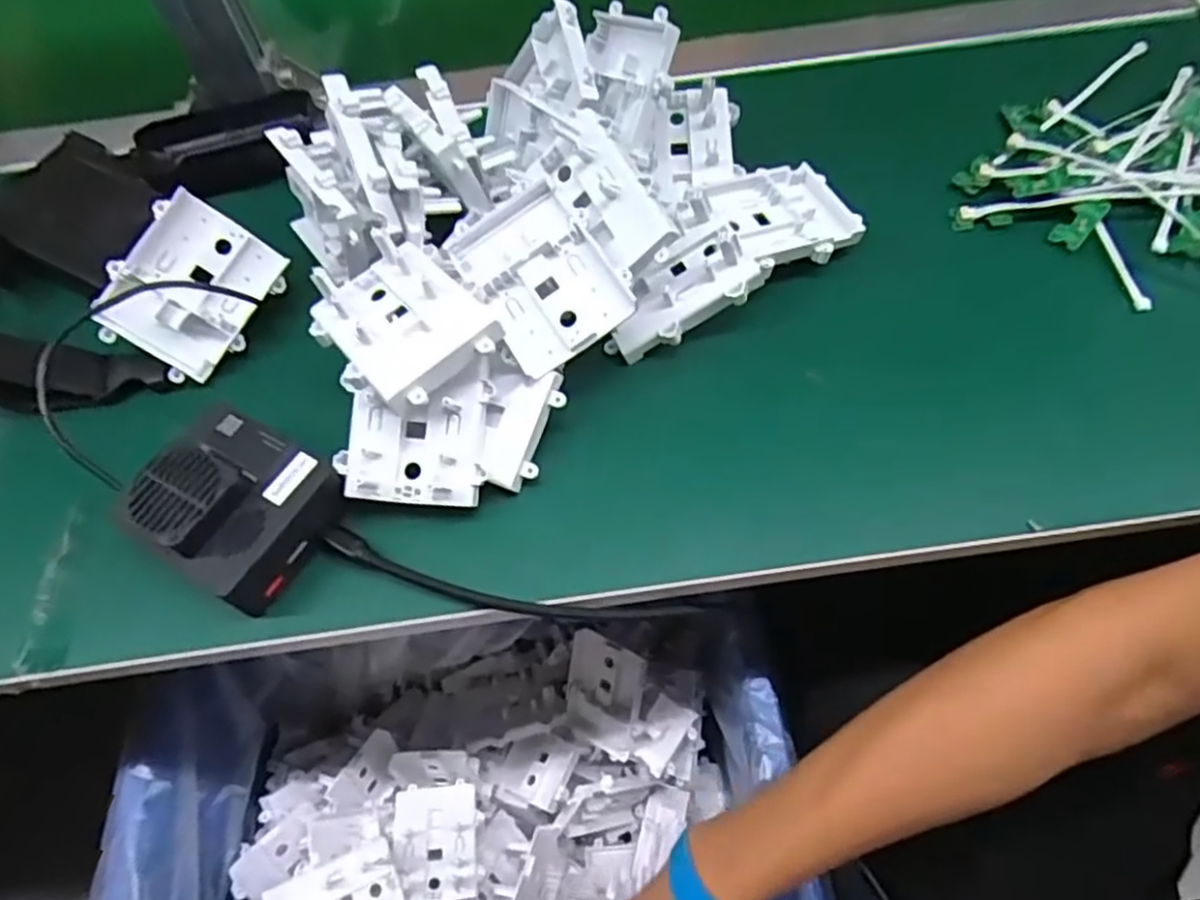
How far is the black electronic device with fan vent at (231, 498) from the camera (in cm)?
33.2
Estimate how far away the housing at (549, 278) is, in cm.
34.8
